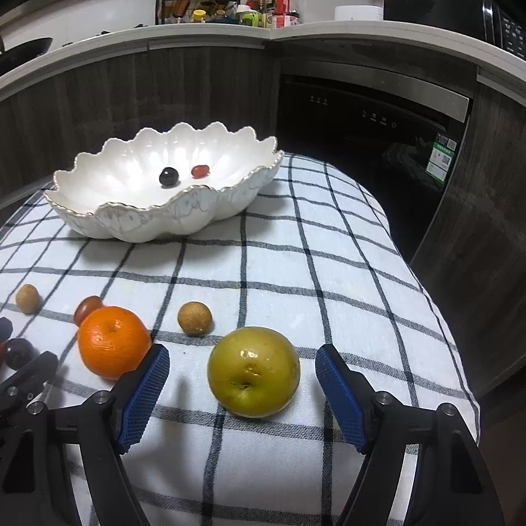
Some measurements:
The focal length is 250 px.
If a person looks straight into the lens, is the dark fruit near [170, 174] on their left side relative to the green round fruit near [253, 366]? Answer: no
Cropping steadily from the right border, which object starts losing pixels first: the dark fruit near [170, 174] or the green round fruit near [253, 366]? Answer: the green round fruit
